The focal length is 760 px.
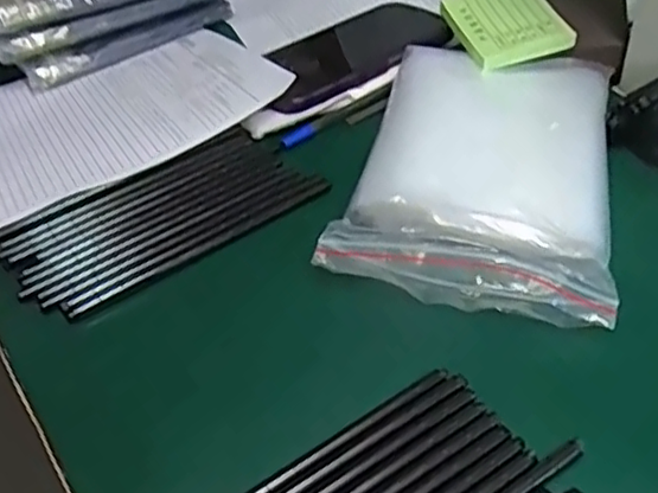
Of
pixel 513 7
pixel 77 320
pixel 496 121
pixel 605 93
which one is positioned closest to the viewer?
pixel 77 320

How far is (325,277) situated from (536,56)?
23.3 cm

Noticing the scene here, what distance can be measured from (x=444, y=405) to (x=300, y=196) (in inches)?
7.17

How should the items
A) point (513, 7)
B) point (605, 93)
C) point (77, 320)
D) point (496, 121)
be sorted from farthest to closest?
1. point (513, 7)
2. point (605, 93)
3. point (496, 121)
4. point (77, 320)

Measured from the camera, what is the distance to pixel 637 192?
1.465 ft

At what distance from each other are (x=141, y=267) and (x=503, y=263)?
0.676ft

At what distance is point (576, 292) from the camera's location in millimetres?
380

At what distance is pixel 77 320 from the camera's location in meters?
0.418

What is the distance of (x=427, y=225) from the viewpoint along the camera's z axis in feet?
1.350

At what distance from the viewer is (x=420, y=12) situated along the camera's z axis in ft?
2.081

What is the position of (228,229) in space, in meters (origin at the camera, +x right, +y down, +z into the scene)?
(-0.062, -0.011, 0.461)

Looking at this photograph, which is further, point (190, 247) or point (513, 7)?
point (513, 7)

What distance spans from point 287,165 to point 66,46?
0.250m

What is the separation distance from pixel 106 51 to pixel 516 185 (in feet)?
1.281

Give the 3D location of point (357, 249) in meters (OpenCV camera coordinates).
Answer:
(0.015, 0.002, 0.408)

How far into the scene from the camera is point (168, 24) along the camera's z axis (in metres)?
0.672

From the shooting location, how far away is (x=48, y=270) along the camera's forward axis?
0.438 meters

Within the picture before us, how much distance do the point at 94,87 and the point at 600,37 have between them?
1.343 ft

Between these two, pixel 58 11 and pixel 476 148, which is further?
pixel 58 11

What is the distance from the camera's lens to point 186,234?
18.09 inches

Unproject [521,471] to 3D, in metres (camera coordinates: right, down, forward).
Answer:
(0.082, 0.096, 0.324)

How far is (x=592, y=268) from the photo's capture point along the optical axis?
39.7cm

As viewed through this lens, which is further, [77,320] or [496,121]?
[496,121]
